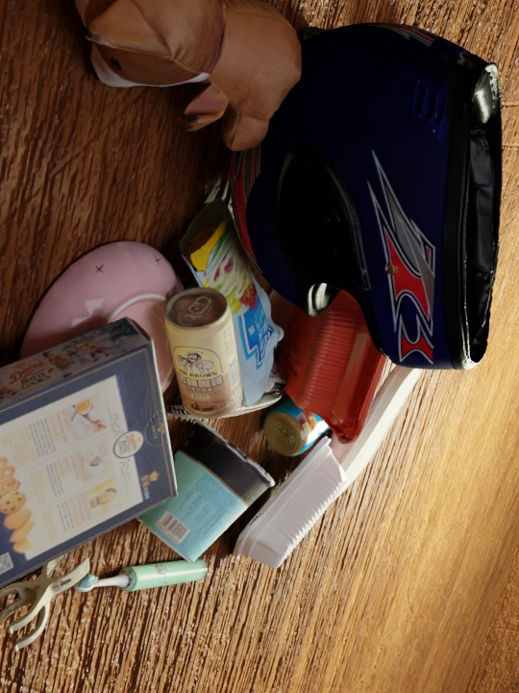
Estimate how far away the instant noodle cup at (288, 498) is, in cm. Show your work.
Opposite edges: (330, 440), (235, 554)
Real span across the view ≈ 19.0 cm
Apparent span = √((330 - 235)² + (554 - 440)²) = 148 px
Focal length ≈ 880 px
Distance from the camera = focal length · real span / apparent span = 880 · 19.0 / 148 = 113.0 cm
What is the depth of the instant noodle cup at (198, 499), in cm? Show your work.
Opposite edges: (239, 449), (163, 543)
Real span across the view ≈ 12.7 cm
Apparent span = √((239 - 163)² + (543 - 449)²) = 121 px
Distance from the camera = focal length · real span / apparent span = 880 · 12.7 / 121 = 92.4 cm
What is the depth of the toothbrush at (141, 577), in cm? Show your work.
Opposite edges: (75, 587), (207, 566)
Real span across the view ≈ 14.5 cm
Apparent span = √((207 - 75)² + (587 - 566)²) = 134 px
Distance from the camera = focal length · real span / apparent span = 880 · 14.5 / 134 = 95.2 cm
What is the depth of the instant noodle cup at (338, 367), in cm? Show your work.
Opposite edges: (343, 291), (344, 442)
Real span across the view ≈ 17.1 cm
Apparent span = √((344 - 343)² + (442 - 291)²) = 151 px
Distance from the camera = focal length · real span / apparent span = 880 · 17.1 / 151 = 99.7 cm
